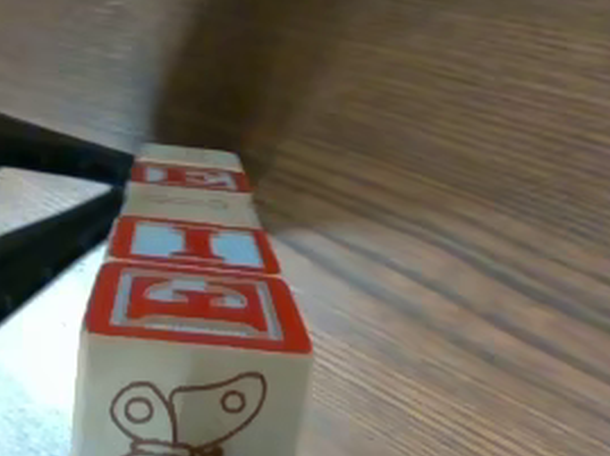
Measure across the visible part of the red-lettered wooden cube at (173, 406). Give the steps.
Actual size: about 2.9 cm
Opposite edges: (74, 396), (300, 419)
Apparent size = sqrt((300 - 74)^2 + (419 - 396)^2) = 227 px
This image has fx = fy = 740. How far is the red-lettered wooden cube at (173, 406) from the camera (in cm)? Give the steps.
Depth = focal length * actual size / apparent size = 740 * 2.9 / 227 = 9.5 cm
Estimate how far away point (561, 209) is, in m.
0.176
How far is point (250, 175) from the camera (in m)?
0.232
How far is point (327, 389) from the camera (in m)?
0.225
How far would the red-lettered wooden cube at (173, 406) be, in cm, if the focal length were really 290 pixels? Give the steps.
Depth = focal length * actual size / apparent size = 290 * 2.9 / 227 = 3.7 cm
